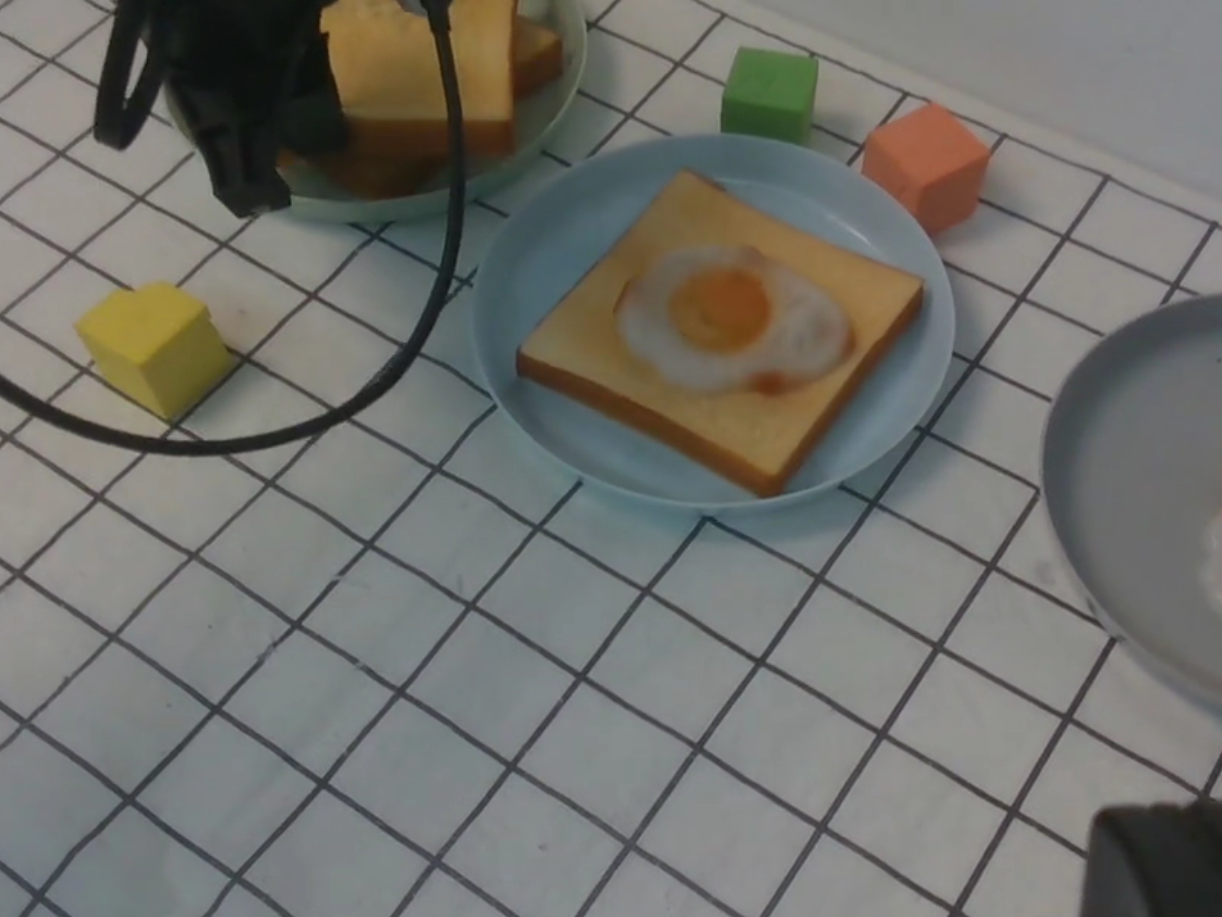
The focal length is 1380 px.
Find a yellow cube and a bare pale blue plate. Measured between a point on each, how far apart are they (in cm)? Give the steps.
Yellow cube: pixel (161, 353), depth ≈ 51.9 cm
Bare pale blue plate: pixel (792, 181), depth ≈ 58.9 cm
Offset in the image plane ≈ 25.8 cm
Depth offset = 58.9 - 51.9 = 7.0 cm
Total distance = √(offset in the image plane² + depth offset²) = √(25.8² + 7.0²) = 26.7 cm
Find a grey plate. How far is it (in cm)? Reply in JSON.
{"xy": [1138, 483], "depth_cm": 51.9}
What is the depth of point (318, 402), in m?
0.548
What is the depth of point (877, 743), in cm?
46.8
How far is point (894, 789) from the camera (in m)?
0.460
